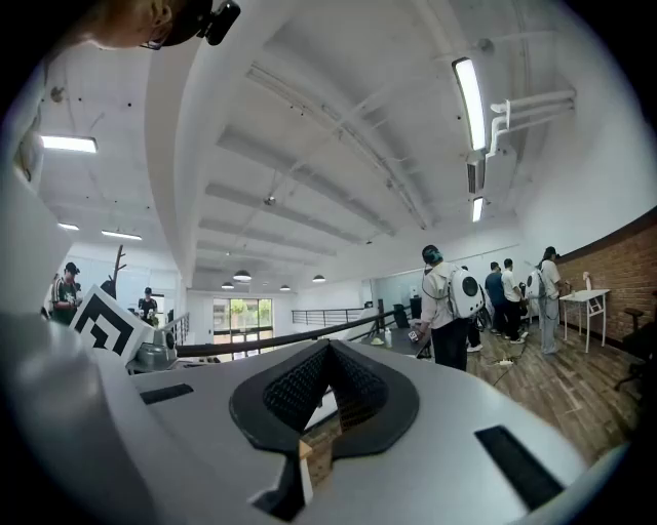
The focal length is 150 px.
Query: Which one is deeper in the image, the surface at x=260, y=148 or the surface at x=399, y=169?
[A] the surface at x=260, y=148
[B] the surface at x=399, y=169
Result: [B]
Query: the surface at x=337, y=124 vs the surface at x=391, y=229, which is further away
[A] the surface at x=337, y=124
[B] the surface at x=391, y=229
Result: [B]
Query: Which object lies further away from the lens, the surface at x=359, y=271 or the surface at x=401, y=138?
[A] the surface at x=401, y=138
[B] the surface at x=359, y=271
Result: [B]
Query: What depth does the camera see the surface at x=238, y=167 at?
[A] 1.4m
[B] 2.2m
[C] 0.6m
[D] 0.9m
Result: [B]
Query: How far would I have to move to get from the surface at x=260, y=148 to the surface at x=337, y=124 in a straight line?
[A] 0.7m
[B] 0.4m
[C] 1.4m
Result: [C]
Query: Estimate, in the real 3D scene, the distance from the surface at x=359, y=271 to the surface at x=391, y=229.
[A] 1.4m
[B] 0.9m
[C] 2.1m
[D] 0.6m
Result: [C]
